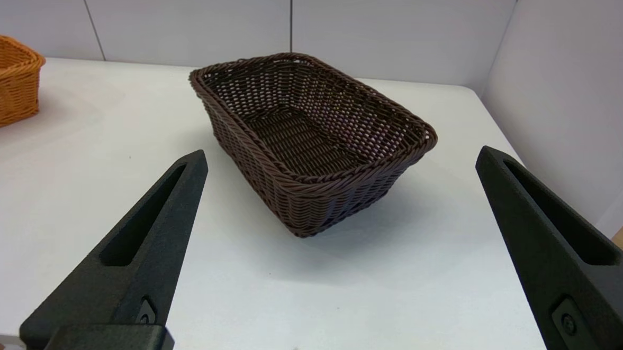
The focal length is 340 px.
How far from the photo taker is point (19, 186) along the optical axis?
40.6 cm

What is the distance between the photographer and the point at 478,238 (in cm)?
36.5

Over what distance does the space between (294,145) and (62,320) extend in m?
0.419

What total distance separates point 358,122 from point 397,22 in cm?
29.5

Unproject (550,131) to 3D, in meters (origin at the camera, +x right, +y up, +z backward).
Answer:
(0.345, 0.062, -0.490)

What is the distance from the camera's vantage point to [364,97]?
0.439 m

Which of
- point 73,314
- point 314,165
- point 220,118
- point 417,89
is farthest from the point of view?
point 417,89

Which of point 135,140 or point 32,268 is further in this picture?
point 135,140

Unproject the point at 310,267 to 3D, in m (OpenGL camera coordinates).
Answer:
(-0.001, -0.089, -0.330)

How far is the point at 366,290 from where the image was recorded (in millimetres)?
312

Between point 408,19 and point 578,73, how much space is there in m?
0.294

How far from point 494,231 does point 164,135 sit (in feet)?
1.491

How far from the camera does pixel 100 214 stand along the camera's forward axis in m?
0.375

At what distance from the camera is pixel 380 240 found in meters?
0.359

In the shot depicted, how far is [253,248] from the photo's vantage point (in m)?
0.345

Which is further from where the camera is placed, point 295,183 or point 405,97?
point 405,97

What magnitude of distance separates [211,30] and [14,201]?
447 millimetres

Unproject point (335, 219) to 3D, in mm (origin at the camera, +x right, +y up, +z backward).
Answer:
(25, -47, -359)

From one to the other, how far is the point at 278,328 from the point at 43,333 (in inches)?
9.57

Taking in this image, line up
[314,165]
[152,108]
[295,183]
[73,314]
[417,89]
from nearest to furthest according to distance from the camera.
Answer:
[73,314] < [295,183] < [314,165] < [152,108] < [417,89]

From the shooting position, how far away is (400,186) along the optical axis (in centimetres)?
42.9

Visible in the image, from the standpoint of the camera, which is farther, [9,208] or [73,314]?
[9,208]

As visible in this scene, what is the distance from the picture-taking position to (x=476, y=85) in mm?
698
